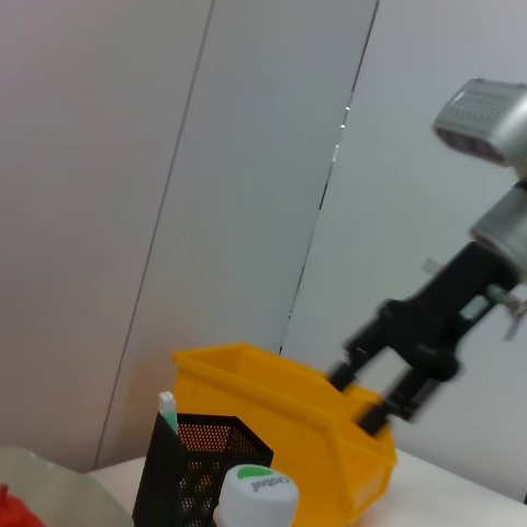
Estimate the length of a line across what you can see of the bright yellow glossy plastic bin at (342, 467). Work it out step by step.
Physical size ≈ 22.9 cm
Edge pixels: (221, 347), (374, 500)
Size in the image = √((374 - 221)² + (500 - 347)²) = 216 px
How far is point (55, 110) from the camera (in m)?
0.52
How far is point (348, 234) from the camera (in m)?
1.01
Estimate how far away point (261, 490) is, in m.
0.27
